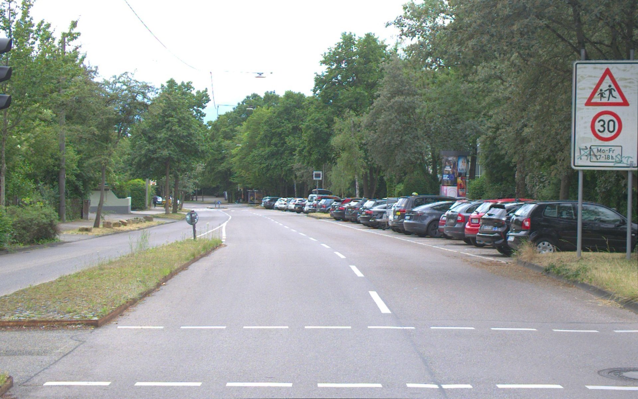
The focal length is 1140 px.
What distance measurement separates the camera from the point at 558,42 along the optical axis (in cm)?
2419

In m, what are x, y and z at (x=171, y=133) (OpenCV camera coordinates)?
(-10.08, -4.28, 78.84)

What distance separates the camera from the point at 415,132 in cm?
6655

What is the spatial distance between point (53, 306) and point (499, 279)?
9.34 m

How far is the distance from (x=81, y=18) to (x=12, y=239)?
19.8 feet

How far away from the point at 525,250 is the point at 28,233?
1516 centimetres

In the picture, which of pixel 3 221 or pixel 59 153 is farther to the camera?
pixel 59 153

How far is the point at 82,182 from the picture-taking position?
60836 millimetres

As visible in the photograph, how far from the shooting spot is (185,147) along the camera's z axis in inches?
3125

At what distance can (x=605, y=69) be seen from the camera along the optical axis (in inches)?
828

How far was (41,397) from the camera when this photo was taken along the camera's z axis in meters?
8.29

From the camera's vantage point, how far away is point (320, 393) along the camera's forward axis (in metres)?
8.61

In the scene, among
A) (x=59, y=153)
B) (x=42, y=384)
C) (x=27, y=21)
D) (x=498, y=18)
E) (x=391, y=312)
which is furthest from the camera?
(x=59, y=153)

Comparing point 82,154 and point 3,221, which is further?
point 82,154

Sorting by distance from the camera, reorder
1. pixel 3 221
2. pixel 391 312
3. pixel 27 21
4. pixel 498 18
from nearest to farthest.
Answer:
pixel 391 312, pixel 498 18, pixel 3 221, pixel 27 21

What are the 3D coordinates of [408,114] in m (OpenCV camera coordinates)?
(5.31, -4.65, 66.06)

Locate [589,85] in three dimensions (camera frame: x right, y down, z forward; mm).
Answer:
(5064, -2025, 21126)

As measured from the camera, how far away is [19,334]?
12.1 meters

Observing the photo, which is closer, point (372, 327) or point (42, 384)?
point (42, 384)

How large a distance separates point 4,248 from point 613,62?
53.3 ft

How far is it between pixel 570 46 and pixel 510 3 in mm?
3367

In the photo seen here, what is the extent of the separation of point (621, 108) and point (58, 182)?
128 ft

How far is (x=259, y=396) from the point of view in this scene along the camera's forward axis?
842 centimetres
